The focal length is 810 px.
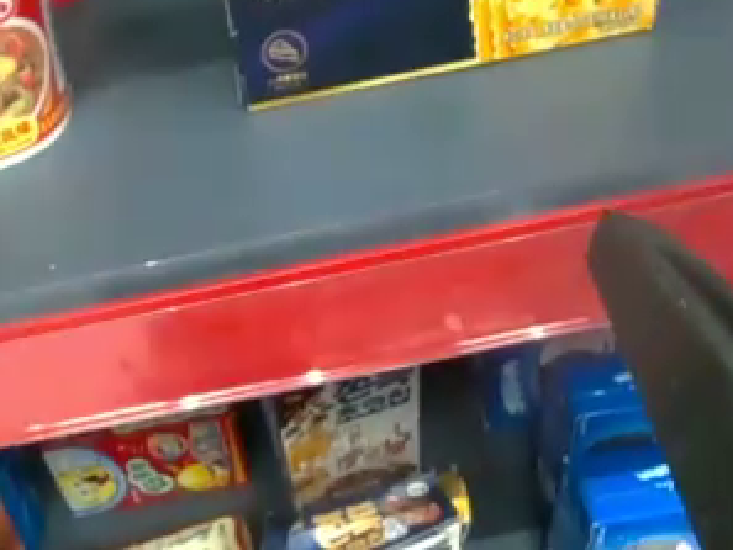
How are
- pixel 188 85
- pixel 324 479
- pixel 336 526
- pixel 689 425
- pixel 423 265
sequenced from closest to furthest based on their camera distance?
pixel 689 425 < pixel 423 265 < pixel 188 85 < pixel 336 526 < pixel 324 479

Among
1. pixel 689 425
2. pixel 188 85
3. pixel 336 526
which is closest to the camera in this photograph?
pixel 689 425

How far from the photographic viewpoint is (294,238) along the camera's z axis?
0.252 meters

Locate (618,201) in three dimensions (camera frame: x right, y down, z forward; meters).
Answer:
(0.077, -0.023, 0.273)

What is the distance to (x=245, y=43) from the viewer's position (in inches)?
11.39

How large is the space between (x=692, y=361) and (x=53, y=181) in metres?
0.235

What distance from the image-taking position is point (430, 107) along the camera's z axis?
1.001 ft

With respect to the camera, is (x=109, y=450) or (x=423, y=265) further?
(x=109, y=450)

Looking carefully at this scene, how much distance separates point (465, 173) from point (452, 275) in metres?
0.038

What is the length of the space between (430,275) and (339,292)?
0.092ft

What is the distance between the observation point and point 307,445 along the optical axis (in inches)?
21.80

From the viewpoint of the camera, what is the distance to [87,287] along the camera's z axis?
240 millimetres

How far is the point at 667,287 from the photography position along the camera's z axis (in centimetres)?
11.1

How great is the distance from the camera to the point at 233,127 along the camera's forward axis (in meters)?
0.300

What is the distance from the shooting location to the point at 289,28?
291 mm

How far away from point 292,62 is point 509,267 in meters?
0.111

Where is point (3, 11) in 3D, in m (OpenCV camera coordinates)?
(-0.122, -0.090, 0.256)

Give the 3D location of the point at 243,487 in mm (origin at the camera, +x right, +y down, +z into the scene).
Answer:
(-94, 161, 607)

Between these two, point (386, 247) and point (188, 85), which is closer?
point (386, 247)

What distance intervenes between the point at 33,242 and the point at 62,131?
6.8 centimetres

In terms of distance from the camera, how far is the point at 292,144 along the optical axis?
0.953 feet

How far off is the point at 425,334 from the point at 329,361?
0.101 ft

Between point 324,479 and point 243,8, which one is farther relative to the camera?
point 324,479
